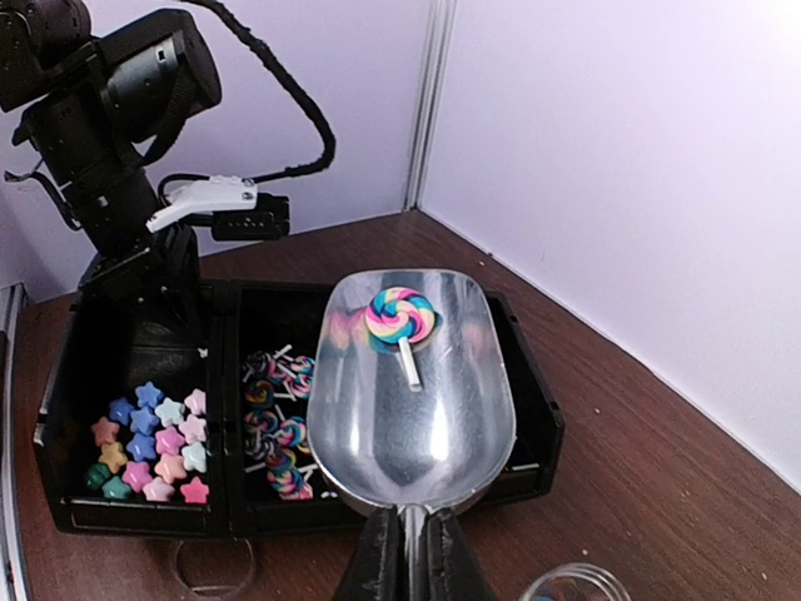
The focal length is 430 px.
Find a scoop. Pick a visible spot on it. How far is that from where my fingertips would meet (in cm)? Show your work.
Where the fingertips would meet: at (413, 524), depth ≈ 9.2 cm
Scoop: at (421, 451), depth ≈ 11.8 cm
Ahead = object depth - fingertip depth = 11.8 - 9.2 = 2.6 cm
Right of the fingertips ≈ 0.2 cm
Down from the fingertips ≈ -1.0 cm
Distance = √(ahead² + right² + down²) = √(2.6² + 0.2² + (-1.0)²) = 2.8 cm
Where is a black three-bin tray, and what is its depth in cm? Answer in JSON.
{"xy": [113, 353], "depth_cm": 29.2}
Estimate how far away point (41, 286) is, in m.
0.44
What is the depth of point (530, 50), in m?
0.55
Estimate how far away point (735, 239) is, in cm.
39.3
